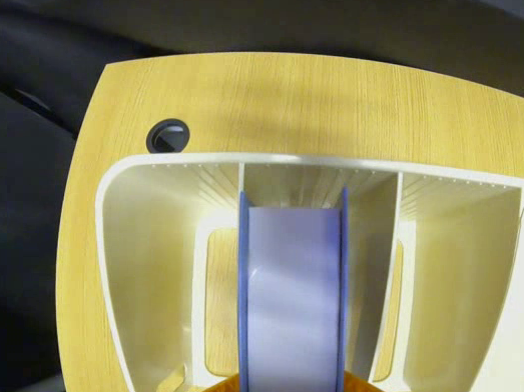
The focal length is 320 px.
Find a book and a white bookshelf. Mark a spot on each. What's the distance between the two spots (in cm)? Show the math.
Book: at (292, 332), depth: about 11.8 cm
White bookshelf: at (515, 301), depth: about 17.9 cm
Difference across the image: about 15.3 cm
Depth difference = 17.9 - 11.8 = 6.1 cm
Distance = sqrt(difference across the image^2 + depth difference^2) = sqrt(15.3^2 + 6.1^2) = 16.5 cm
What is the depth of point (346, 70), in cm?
37.2
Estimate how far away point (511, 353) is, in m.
0.190
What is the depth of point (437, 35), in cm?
28.5
